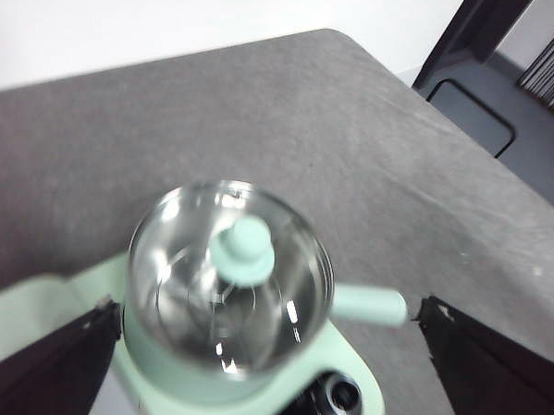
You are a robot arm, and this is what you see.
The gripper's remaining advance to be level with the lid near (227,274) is 153 mm.
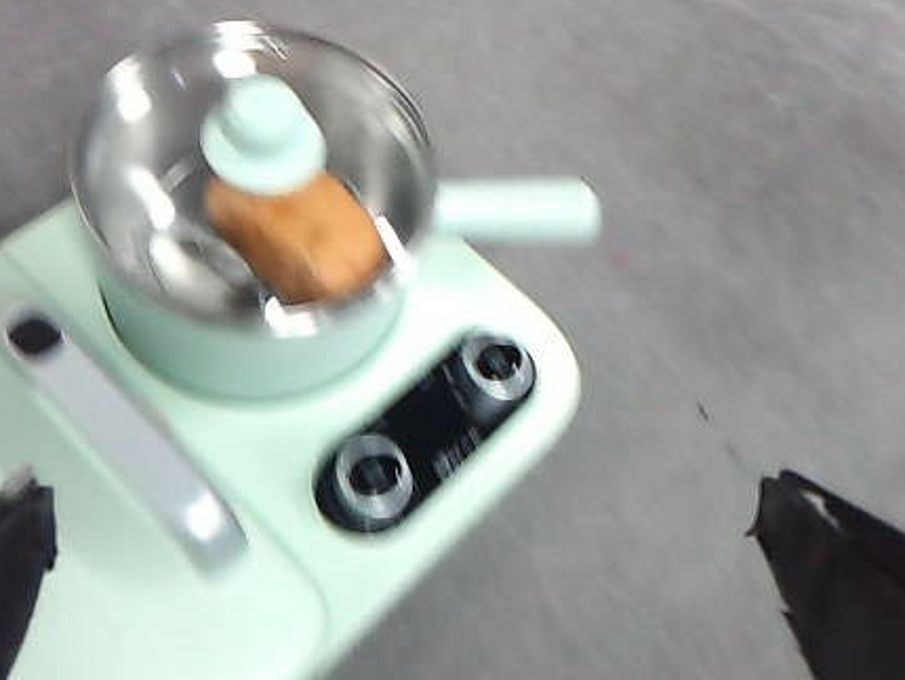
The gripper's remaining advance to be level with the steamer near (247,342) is 246 mm.
